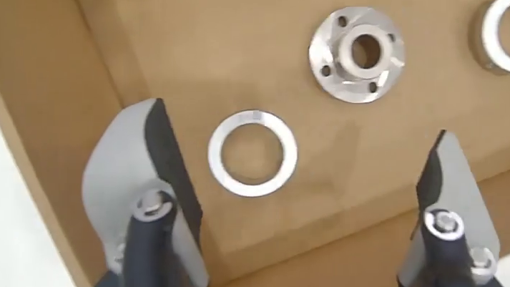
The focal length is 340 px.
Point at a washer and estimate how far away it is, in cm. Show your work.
Location: (248, 117)
Edge pixels: (207, 153), (297, 153)
Size in pixels = 297 − 207 = 90 px
True size ≈ 5.1 cm
Depth = focal length × true size ÷ size in pixels = 340 × 5.1 ÷ 90 = 19.3 cm
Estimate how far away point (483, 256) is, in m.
0.087
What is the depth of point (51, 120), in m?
0.145
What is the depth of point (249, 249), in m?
0.213
